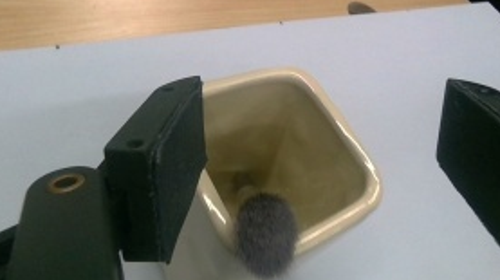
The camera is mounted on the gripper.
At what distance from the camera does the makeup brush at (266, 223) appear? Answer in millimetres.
about 118mm
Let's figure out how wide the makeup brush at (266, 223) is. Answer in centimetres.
about 1.8cm
